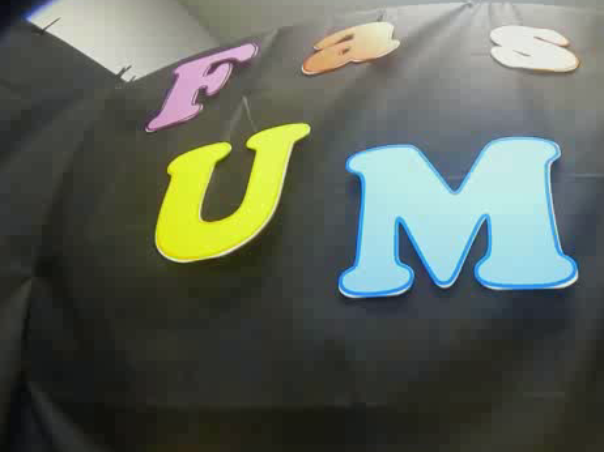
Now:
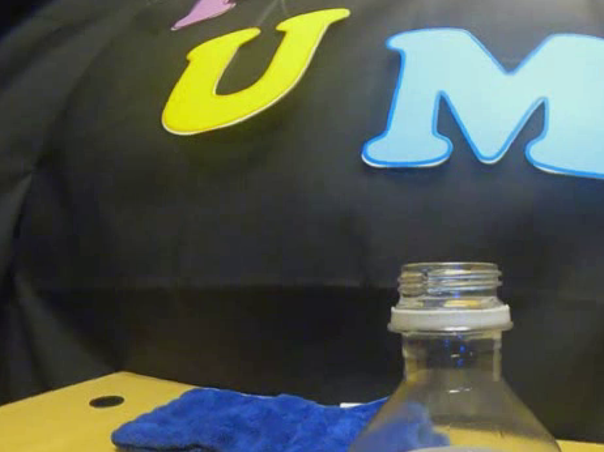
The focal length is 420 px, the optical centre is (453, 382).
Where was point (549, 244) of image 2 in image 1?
[503, 352]
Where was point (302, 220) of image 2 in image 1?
[295, 345]
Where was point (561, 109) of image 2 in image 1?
[502, 224]
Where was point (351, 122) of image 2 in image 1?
[325, 249]
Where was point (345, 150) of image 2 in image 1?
[324, 280]
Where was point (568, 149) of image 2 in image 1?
[511, 265]
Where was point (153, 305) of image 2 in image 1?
[170, 418]
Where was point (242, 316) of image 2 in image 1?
[253, 429]
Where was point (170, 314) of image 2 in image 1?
[187, 426]
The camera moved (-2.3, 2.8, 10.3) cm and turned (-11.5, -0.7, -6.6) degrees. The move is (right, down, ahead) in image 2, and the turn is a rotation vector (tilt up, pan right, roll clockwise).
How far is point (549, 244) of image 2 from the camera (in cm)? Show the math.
Same point in image 1: (503, 352)
Lens distortion: too large to triangulate
Estimated depth ≈ 45.9 cm
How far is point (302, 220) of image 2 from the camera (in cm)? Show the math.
Same point in image 1: (295, 345)
Lens distortion: too large to triangulate
Estimated depth ≈ 49.3 cm
